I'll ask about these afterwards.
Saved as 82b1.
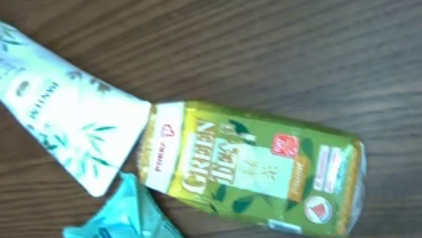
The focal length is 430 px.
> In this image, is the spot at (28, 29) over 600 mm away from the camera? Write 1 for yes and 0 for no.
0
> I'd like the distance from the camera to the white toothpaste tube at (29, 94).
308 mm.
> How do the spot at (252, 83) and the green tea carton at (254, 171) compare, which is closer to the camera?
The green tea carton at (254, 171).
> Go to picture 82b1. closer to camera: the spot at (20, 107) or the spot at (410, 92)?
The spot at (410, 92).
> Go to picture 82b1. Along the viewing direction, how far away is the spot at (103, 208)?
291 mm.
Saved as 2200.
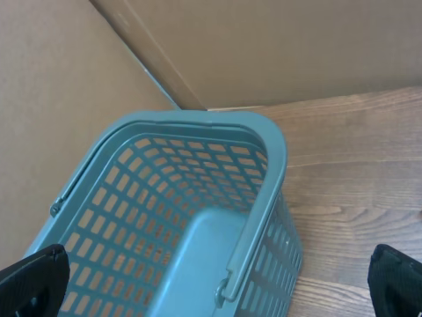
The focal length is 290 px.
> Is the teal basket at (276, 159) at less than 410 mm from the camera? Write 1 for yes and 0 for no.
1
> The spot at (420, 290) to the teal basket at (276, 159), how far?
189 mm.
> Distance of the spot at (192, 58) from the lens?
694 mm.
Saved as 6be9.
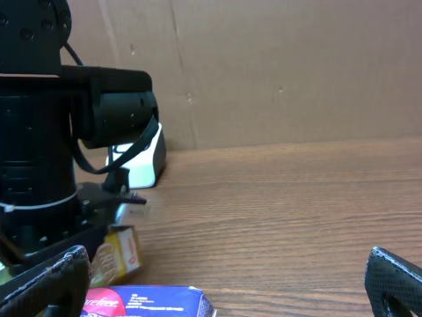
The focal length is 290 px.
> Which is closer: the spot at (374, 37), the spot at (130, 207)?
The spot at (130, 207).
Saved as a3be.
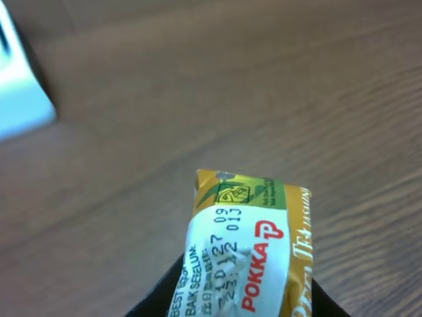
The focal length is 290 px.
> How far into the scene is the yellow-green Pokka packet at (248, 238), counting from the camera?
70 mm.
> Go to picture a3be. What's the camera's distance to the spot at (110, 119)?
327 mm.
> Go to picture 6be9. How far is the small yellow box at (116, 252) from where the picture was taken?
303 mm.
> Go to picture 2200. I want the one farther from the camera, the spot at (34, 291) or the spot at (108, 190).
The spot at (108, 190).
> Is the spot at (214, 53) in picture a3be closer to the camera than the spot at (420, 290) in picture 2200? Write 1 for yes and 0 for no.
0
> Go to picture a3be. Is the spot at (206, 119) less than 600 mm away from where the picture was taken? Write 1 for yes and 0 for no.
1
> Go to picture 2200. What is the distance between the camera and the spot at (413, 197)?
432 mm.
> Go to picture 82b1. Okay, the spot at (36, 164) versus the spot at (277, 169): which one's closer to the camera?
The spot at (277, 169).
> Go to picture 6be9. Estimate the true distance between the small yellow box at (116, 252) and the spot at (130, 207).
54 mm.
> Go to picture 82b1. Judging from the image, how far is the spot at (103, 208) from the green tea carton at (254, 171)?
110 mm.
